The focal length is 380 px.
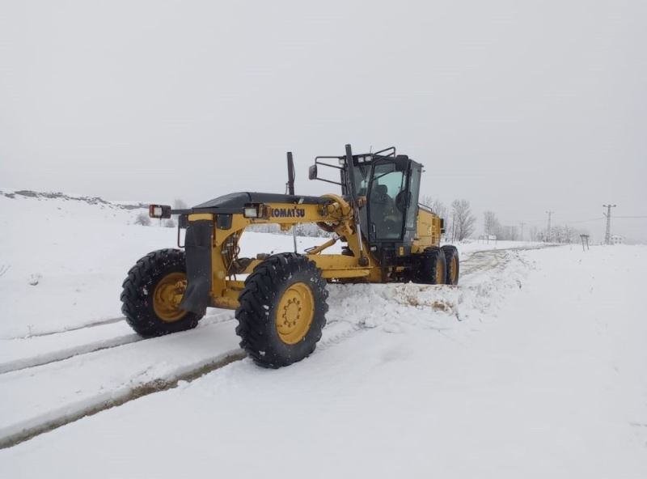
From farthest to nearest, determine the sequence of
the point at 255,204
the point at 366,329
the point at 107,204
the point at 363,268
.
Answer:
the point at 107,204
the point at 363,268
the point at 366,329
the point at 255,204

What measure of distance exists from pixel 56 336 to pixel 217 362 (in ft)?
6.75

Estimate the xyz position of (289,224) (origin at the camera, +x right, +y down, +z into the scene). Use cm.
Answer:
(-39, -17, 434)

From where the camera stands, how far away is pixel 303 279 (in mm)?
3648

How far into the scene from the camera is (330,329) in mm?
4527

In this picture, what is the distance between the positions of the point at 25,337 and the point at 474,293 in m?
5.56

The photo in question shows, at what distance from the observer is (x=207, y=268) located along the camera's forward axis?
377 centimetres

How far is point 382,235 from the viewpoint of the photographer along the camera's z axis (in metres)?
6.46

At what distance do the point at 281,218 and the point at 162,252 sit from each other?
1417mm

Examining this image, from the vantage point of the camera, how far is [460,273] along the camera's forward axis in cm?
1099

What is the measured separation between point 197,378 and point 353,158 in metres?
4.47

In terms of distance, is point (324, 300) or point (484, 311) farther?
point (484, 311)

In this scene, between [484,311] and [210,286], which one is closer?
[210,286]

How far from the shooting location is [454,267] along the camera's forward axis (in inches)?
335

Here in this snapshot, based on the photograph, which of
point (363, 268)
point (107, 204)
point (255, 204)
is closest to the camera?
point (255, 204)

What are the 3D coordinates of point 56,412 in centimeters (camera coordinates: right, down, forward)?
(-180, 116, 254)

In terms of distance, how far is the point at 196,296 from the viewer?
3.72 metres

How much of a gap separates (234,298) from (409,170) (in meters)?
4.06

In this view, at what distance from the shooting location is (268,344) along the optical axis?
3.21 meters

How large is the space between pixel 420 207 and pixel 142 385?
6.19m

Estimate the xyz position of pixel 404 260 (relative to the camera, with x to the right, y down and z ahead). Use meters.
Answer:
(1.56, 0.39, 7.24)

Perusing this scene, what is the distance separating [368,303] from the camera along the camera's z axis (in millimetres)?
5086

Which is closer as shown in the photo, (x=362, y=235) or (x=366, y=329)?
(x=366, y=329)
